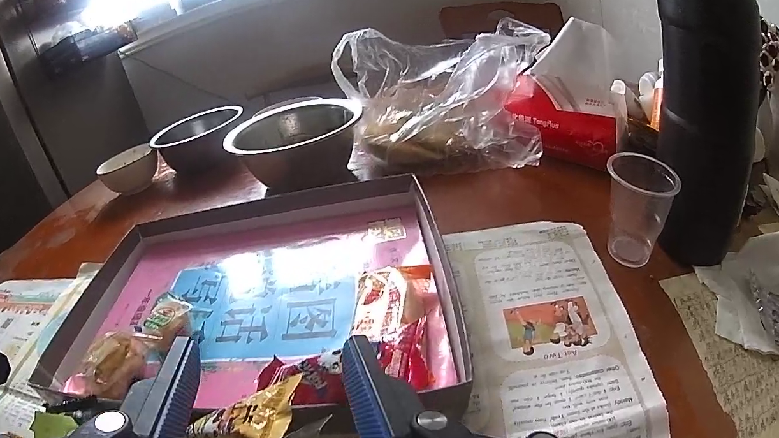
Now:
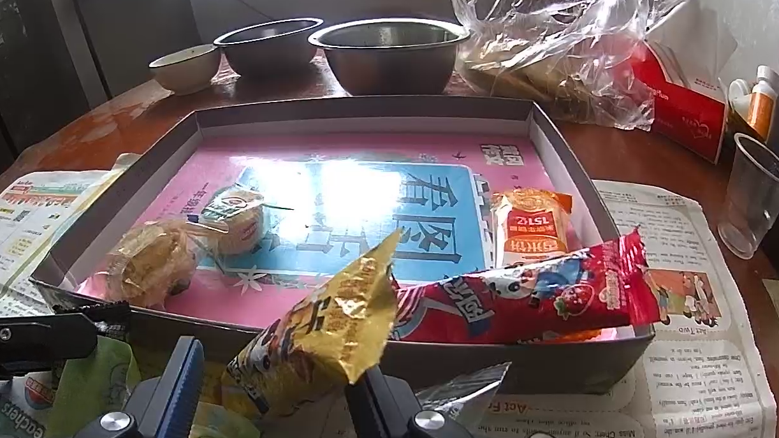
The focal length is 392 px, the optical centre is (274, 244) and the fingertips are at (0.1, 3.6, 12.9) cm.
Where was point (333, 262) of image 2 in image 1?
[241, 350]
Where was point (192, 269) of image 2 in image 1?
[143, 365]
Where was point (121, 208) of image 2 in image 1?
[87, 319]
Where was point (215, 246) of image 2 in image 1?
[156, 347]
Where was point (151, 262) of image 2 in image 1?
[112, 365]
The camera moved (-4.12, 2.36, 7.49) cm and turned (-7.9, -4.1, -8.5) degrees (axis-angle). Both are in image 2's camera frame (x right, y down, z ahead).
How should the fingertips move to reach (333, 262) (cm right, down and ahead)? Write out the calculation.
Same point in image 1: (241, 350)
Lens distortion: small
With the camera's turn undone = (241, 350) rotated by (7.9, 4.1, 8.5) degrees = (259, 290)
Parallax in x = 259 - 333 = -74 px
Pixels from centre = 259 - 274 = -15 px
Depth = (focal length * move right - pixels from centre * move ahead) / parallax = (392 * (-4.12) - (-15) * 7.49) / (-74) = (-1615.04 - (-112.35)) / (-74) = -1502.69 / (-74) = 20.3 cm
Right of the camera = (x - centre x) * depth / focal length = (333 - 274) * 20.3 / 392 = 3.1 cm
Down from the camera = (y - centre y) * depth / focal length = (262 - 244) * 20.3 / 392 = 0.9 cm
Offset = (right, down, depth) - fingertips = (3.1, 0.9, 20.3) - (0.1, 3.6, 12.9) = (3.0, -2.7, 7.4) cm
Would the fingertips close on that exact spot? no
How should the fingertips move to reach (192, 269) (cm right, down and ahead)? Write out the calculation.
Same point in image 1: (143, 365)
Lens distortion: too large to triangulate
Depth by eye ~ 20.2 cm
Right of the camera = (x - centre x) * depth / focal length = (192 - 274) * 20.2 / 392 = -4.2 cm
Down from the camera = (y - centre y) * depth / focal length = (269 - 244) * 20.2 / 392 = 1.3 cm
Offset = (right, down, depth) - fingertips = (-4.2, 1.3, 20.2) - (0.1, 3.6, 12.9) = (-4.3, -2.3, 7.3) cm
Would the fingertips close on that exact spot? no
